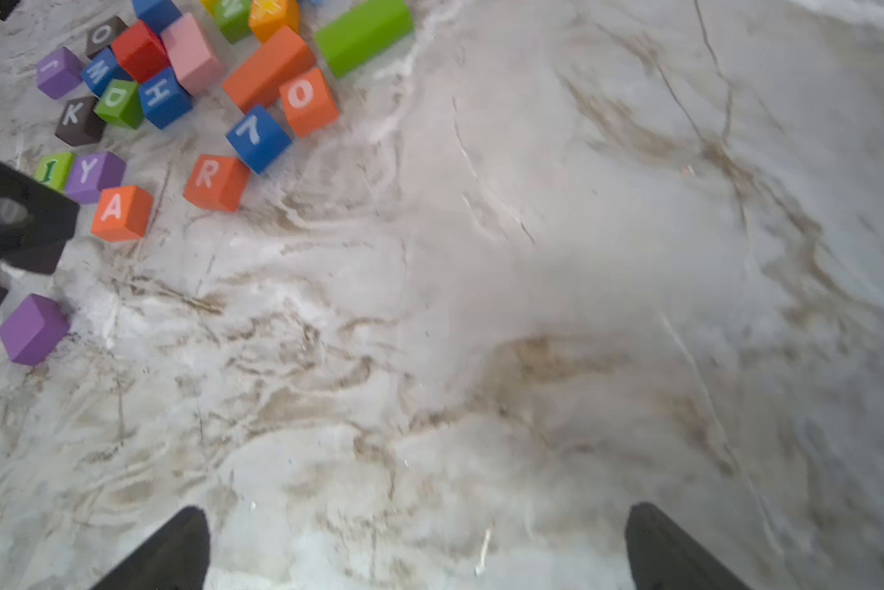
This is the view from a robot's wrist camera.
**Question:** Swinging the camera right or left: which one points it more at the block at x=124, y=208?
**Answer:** left

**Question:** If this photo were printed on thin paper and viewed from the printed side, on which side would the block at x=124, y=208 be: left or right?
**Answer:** left

